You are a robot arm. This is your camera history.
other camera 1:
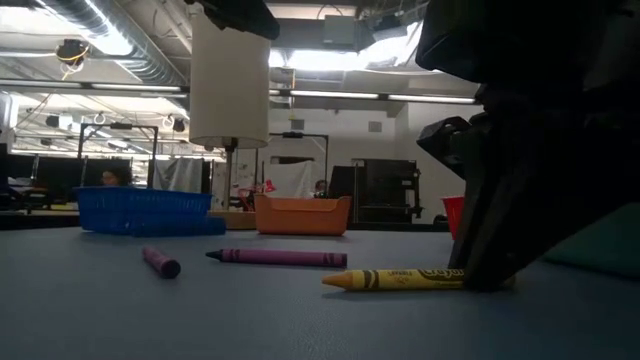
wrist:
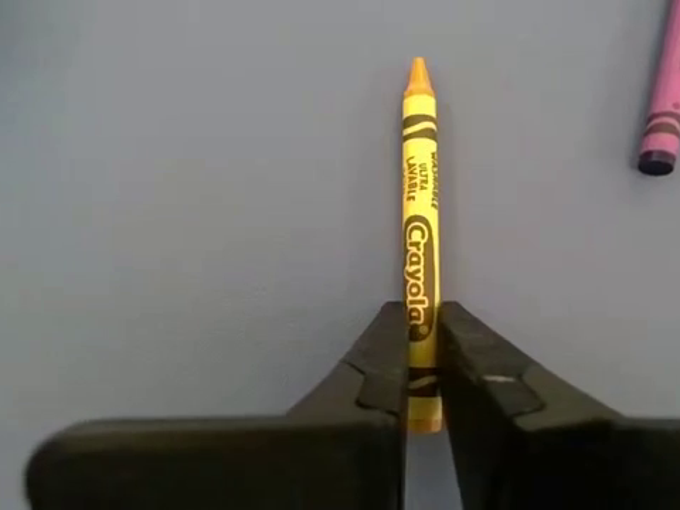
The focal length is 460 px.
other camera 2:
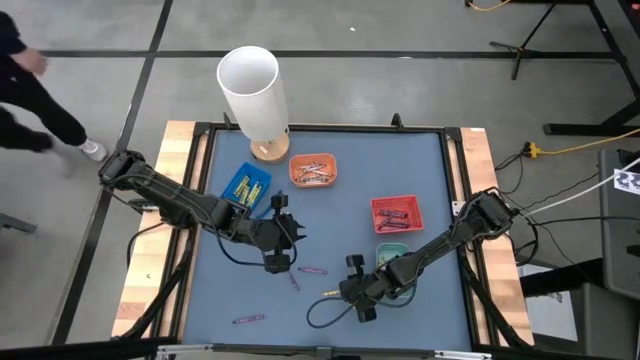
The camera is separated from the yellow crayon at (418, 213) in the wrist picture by 4.2 inches.
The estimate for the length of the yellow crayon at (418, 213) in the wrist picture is 3.6 inches.
